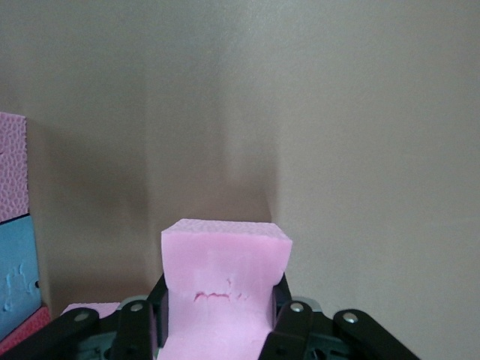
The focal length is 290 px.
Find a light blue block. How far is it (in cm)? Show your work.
Pixel: (20, 300)
Endpoints: (20, 217), (20, 323)
Span in pixels = 323 − 217 = 106 px
Real span ≈ 6.1 cm
Distance = focal length × real span ÷ span in pixels = 290 × 6.1 ÷ 106 = 16.7 cm
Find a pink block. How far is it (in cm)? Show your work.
Pixel: (13, 191)
Endpoints: (14, 115), (14, 217)
Span in pixels = 217 − 115 = 102 px
Real span ≈ 5.9 cm
Distance = focal length × real span ÷ span in pixels = 290 × 5.9 ÷ 102 = 16.8 cm
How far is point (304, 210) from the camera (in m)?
0.195
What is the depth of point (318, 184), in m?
0.194
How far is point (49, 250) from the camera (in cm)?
18.3
